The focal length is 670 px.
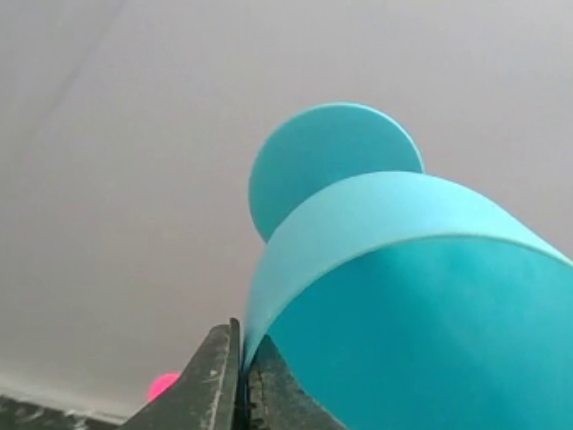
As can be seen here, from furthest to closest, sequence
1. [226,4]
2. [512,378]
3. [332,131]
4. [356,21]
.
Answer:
[356,21] > [226,4] > [332,131] > [512,378]

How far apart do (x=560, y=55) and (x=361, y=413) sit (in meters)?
0.781

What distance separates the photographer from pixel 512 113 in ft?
2.831

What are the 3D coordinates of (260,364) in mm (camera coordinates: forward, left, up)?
(118, 5, -27)

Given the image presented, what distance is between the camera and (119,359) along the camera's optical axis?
871 mm

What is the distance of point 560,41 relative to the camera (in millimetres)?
829

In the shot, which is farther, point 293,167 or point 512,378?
point 293,167

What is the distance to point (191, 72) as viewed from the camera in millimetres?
708

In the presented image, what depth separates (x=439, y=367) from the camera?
0.171 meters

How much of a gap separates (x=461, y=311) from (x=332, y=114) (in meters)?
0.122

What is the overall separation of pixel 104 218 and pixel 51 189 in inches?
2.75

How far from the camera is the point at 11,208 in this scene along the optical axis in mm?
715

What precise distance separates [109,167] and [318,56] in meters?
0.260

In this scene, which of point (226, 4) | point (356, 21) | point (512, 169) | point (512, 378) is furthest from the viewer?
point (512, 169)

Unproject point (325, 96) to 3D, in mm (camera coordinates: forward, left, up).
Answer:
(775, -44, 135)

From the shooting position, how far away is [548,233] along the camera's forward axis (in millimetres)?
991

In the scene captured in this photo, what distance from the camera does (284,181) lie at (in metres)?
0.277

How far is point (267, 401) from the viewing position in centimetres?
9.9

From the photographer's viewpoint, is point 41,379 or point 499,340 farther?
point 41,379

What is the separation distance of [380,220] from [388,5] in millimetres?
657

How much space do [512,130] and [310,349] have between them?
772 mm

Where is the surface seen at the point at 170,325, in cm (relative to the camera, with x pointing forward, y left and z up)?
(87.5, 15.5, -14.8)

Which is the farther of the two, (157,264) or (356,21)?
(157,264)
